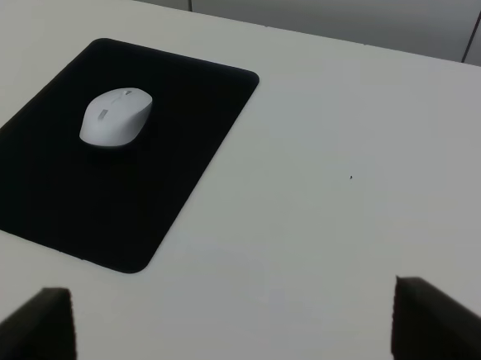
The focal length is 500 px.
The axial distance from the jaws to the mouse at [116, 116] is 41.8 cm.
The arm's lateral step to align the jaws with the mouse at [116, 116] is 9.7 cm left.
